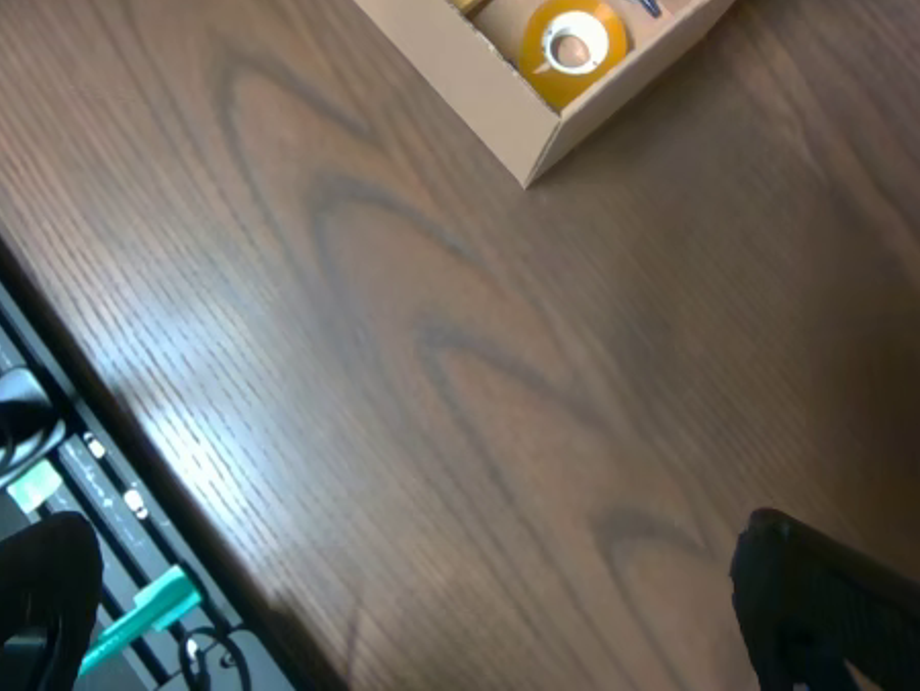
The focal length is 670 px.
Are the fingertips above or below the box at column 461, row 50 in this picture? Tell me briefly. In the picture, the fingertips are below the box at column 461, row 50.
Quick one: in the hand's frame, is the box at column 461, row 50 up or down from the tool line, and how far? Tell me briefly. Move the gripper 5.8 centimetres up.
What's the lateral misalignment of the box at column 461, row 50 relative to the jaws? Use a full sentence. The arm's lateral step to align the jaws with the box at column 461, row 50 is 2.2 centimetres to the right.
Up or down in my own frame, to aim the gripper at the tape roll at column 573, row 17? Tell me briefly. Move the gripper up.
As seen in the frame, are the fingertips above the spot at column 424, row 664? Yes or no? Yes.
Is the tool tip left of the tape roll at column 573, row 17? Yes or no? yes
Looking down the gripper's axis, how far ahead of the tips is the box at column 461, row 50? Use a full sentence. The forward offset of the box at column 461, row 50 from the gripper's fingertips along the approach axis is 24.3 centimetres.
